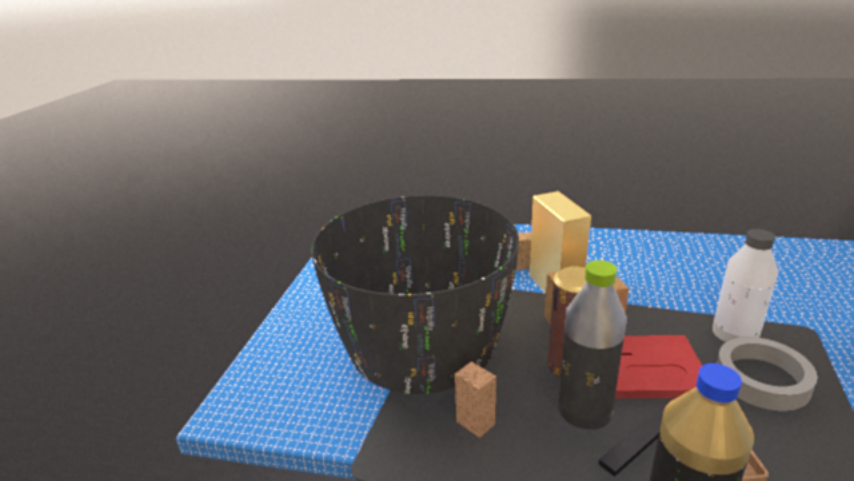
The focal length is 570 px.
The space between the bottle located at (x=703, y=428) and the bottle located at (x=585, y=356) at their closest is 8.7 cm.
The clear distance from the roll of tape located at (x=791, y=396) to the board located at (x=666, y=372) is 1.7 cm.
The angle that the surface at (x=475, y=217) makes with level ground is 85 degrees.
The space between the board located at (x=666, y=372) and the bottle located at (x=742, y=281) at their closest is 4.9 cm.
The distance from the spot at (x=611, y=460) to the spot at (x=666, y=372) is 16.0 cm.
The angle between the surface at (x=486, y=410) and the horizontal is 90 degrees.
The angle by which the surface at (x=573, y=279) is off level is 1 degree.
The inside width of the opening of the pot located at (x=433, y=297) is 24.7 cm.
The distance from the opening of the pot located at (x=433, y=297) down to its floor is 15.7 cm.
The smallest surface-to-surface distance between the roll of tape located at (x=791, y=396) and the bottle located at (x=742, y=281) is 1.2 cm.
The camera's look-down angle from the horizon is 28 degrees.
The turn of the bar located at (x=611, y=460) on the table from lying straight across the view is 38 degrees.
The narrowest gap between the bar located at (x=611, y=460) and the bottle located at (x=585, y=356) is 2.7 cm.
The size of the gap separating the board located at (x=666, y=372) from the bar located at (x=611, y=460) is 2.7 cm.
